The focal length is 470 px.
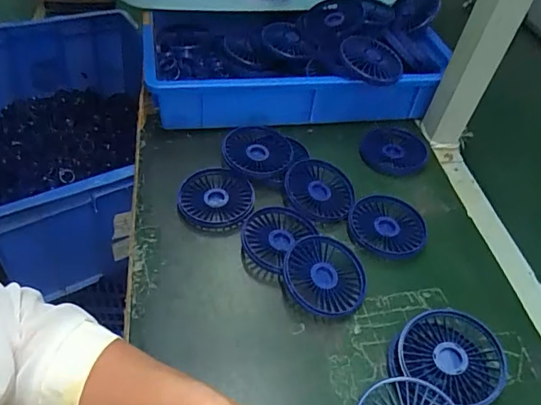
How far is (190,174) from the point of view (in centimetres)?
56.1

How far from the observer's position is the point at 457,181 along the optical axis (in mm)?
612

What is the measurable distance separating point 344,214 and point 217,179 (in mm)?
155

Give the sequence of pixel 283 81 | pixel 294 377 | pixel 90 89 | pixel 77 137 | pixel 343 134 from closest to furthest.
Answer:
pixel 294 377, pixel 283 81, pixel 343 134, pixel 77 137, pixel 90 89

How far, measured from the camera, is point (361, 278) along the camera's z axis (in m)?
0.474

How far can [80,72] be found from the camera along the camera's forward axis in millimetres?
1049

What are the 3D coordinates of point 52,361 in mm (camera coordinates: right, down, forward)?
(-139, 101, 291)

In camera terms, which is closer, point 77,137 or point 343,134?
point 343,134

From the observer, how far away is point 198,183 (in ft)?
1.826

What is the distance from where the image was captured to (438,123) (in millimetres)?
639

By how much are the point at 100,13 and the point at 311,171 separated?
2.353 ft

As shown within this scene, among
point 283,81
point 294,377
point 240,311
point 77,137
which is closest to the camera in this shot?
point 294,377

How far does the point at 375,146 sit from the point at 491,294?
238mm

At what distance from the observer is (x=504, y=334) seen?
1.506 feet

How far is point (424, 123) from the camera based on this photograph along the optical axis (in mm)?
663

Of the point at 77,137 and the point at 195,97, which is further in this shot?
the point at 77,137

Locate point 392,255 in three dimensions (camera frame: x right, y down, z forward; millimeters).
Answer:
(133, 59, 512)

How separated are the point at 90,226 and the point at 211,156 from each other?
25.8 centimetres

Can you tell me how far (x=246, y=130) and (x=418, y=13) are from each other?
1.151ft

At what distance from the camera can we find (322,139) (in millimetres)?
649

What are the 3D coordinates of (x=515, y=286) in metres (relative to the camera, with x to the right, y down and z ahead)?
(0.261, 0.090, 0.502)

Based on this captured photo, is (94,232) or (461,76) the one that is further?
(94,232)

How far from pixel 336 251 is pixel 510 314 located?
18.7cm
